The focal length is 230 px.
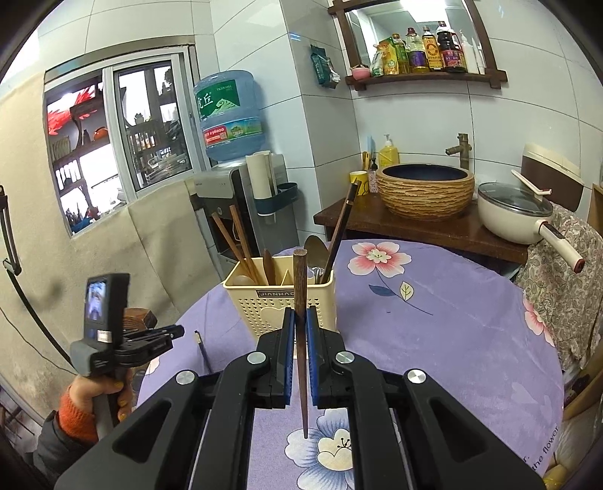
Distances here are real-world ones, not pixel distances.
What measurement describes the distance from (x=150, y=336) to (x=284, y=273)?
0.686ft

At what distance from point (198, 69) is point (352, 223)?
1.08 meters

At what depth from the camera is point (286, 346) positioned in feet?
0.29

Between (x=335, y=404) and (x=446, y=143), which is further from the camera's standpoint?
(x=446, y=143)

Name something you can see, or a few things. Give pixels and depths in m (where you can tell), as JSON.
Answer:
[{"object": "dark wooden shelf", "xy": [426, 77], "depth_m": 0.659}, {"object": "blue bottle", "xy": [226, 113], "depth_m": 0.731}, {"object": "wooden counter", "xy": [415, 226], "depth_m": 0.673}, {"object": "round worktop", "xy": [471, 320], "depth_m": 0.311}, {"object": "water dispenser", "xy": [222, 189]}, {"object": "cream pan", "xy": [516, 215]}]

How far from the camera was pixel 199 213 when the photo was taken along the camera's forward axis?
3.399 ft

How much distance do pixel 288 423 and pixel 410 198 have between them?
66.9 cm

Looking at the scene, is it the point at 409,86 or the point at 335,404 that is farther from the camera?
the point at 409,86

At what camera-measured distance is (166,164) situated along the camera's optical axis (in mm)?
928

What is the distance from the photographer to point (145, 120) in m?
0.79

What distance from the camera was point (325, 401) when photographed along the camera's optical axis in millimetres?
66

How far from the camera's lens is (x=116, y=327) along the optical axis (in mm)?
174

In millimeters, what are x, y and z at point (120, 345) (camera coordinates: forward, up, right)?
(172, -95, -189)

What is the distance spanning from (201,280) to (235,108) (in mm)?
839

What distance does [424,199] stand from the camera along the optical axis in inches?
24.43

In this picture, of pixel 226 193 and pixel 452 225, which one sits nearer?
pixel 452 225

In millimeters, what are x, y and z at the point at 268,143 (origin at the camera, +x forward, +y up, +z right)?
(952, 497, -148)

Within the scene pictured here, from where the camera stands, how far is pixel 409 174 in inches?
34.27
